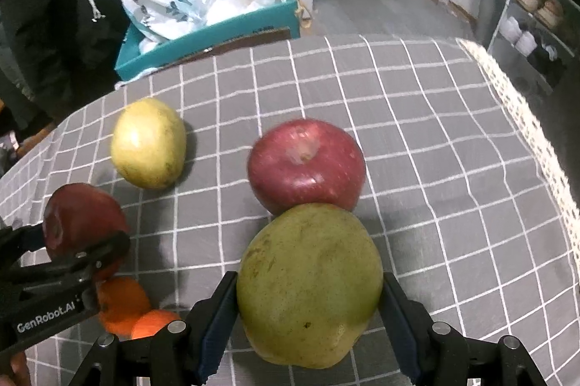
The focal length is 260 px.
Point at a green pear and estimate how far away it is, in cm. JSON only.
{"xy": [309, 284], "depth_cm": 8.9}
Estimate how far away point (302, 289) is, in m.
0.089
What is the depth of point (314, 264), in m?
0.092
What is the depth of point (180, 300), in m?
0.170
